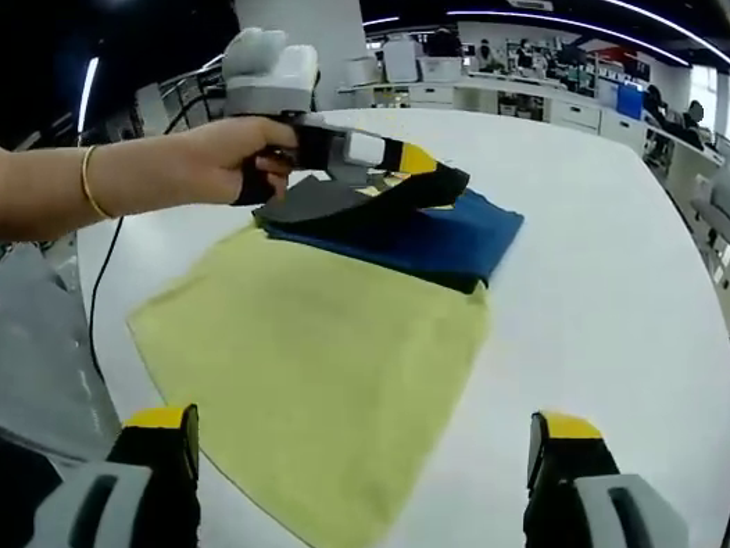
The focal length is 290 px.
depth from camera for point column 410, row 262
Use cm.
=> approx. 29 cm
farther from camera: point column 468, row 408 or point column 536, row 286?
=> point column 536, row 286
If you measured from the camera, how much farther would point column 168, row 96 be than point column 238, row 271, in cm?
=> approx. 357 cm
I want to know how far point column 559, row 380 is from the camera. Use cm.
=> approx. 17 cm
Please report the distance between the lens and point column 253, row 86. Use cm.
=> approx. 16 cm
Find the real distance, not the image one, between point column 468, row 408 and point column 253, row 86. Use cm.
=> approx. 26 cm
